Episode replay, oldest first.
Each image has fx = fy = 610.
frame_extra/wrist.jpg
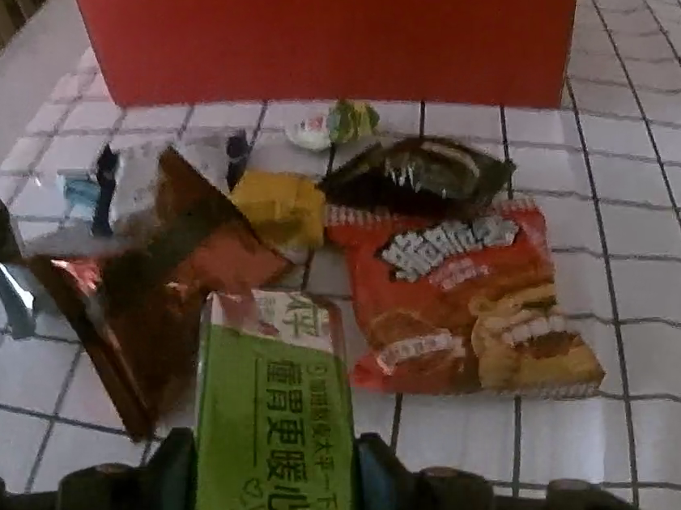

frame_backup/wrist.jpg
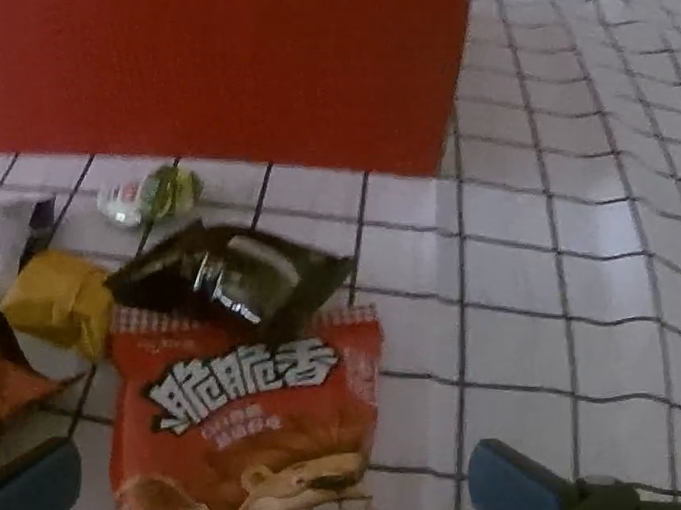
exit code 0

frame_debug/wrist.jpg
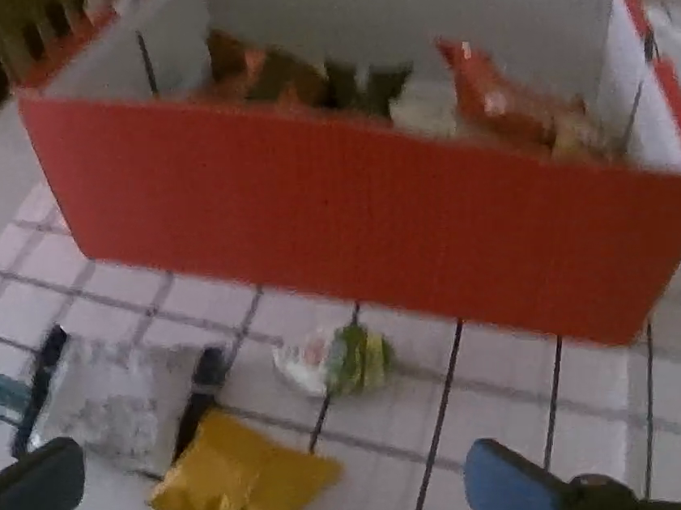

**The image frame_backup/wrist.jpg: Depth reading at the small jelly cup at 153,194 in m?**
It's about 0.261 meters away.

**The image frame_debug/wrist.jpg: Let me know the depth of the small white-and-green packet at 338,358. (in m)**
About 0.242 meters.

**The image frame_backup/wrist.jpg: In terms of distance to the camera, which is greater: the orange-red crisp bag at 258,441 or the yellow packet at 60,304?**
The yellow packet sits farther back.

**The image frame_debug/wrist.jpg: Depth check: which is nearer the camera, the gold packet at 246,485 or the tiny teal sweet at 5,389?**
The gold packet is closer.

